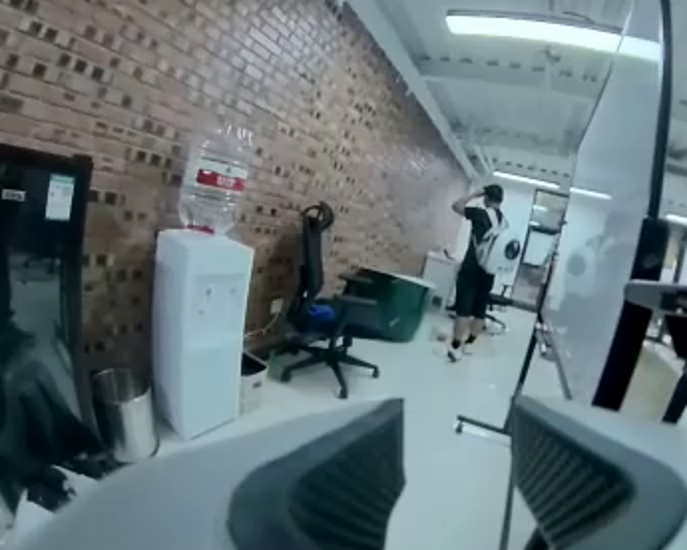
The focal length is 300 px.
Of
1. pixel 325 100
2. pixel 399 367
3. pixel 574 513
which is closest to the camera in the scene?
pixel 574 513

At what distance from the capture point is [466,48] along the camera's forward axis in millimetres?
2074

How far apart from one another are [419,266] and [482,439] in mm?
2852

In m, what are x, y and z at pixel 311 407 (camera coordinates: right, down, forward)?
(-0.187, 0.686, 1.569)

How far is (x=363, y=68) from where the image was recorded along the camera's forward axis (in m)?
1.879

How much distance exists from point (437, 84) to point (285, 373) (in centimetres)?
316.4

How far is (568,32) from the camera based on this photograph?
102.0 cm

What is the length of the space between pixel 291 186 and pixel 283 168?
124 millimetres

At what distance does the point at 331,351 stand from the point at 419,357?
881mm

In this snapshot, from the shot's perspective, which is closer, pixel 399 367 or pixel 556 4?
pixel 556 4

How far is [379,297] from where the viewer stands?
2.516 m

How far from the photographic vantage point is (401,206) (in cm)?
304.8

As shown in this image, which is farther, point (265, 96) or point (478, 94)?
point (478, 94)

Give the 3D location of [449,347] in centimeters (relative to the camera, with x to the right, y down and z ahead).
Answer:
(95.5, 70.1, 267.1)

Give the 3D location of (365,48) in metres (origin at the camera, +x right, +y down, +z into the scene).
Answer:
(0.059, -1.563, 1.805)

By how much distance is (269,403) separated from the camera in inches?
61.05

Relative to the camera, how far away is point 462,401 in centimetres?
179.0

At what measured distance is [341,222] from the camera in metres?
2.302

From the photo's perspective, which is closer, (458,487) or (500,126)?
(458,487)

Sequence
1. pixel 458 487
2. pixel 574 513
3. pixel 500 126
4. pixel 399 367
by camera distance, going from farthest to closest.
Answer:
pixel 500 126 → pixel 399 367 → pixel 458 487 → pixel 574 513

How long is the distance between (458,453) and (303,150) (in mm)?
1864

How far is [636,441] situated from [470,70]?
3130 millimetres

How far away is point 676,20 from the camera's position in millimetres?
694
